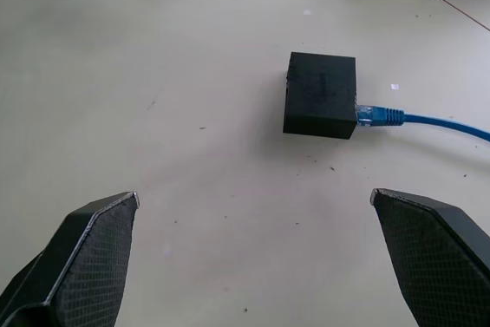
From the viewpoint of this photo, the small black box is 20.9 centimeters away.
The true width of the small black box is 4.3 centimeters.
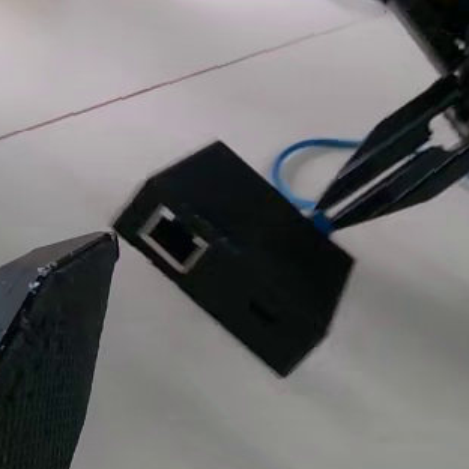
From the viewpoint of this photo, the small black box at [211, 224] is 16.1 centimeters away.
